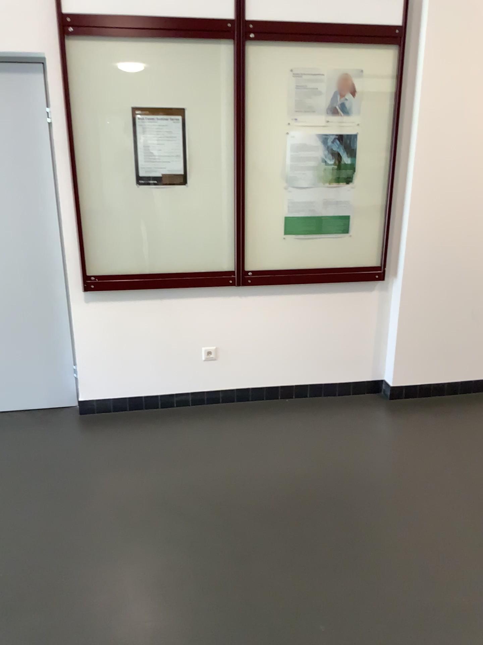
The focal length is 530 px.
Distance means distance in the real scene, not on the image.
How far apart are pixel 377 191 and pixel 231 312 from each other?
1141 mm

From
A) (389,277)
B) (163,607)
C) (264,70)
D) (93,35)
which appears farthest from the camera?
(389,277)

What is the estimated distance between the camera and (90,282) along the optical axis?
3090 mm

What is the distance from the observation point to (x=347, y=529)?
90.7 inches

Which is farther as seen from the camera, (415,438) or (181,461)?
(415,438)

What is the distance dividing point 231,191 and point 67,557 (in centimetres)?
201

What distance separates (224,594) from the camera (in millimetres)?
1969

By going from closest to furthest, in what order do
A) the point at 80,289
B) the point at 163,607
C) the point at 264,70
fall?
1. the point at 163,607
2. the point at 264,70
3. the point at 80,289

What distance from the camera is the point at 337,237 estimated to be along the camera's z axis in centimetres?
324

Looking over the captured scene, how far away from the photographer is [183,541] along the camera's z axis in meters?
2.23

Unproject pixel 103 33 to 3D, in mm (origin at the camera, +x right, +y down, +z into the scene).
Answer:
(-692, -1423, 2691)

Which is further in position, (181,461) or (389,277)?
(389,277)

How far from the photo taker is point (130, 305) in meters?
3.18

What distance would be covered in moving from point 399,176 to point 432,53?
2.19 ft

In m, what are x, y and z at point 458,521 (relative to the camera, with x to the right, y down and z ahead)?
(0.96, 0.91, 2.35)

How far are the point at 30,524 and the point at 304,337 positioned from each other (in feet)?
6.19

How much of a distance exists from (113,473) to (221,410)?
88 cm

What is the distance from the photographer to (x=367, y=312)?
3.44 m

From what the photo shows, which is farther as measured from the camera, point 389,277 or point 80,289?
point 389,277

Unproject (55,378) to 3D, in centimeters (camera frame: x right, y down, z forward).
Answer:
(-116, 39, 336)

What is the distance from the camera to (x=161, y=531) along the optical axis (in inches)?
90.2

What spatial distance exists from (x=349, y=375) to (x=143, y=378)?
1.35 meters

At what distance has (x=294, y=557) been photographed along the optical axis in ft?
7.04
